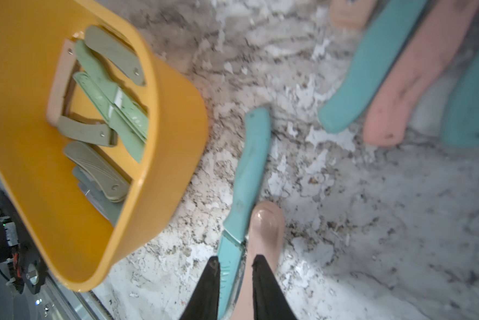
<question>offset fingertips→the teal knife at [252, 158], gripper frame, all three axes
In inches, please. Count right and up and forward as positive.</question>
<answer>0.5, 1.5, 1.8</answer>
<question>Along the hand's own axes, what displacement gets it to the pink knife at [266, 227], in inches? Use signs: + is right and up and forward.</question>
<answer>0.9, 0.1, 1.0</answer>
